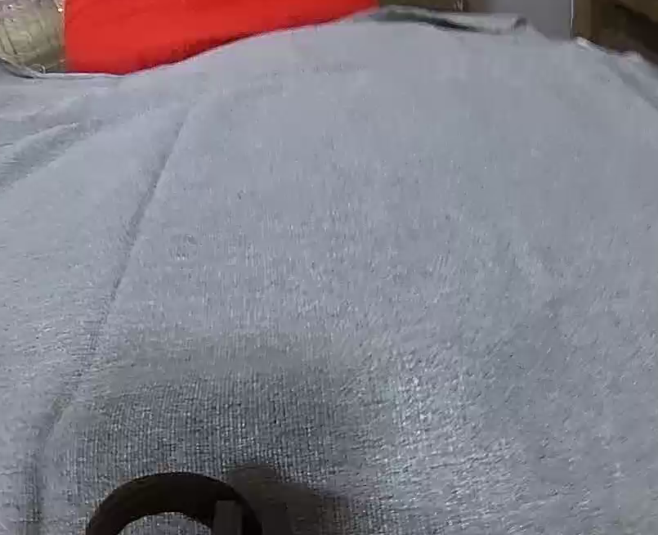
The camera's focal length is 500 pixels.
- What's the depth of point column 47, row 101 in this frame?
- 42.2 cm
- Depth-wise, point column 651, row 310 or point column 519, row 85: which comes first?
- Point column 651, row 310
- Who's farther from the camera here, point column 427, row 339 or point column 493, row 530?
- Point column 427, row 339
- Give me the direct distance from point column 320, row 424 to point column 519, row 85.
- 29.3 cm
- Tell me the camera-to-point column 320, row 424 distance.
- 14.3 cm
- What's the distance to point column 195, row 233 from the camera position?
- 22.2 cm
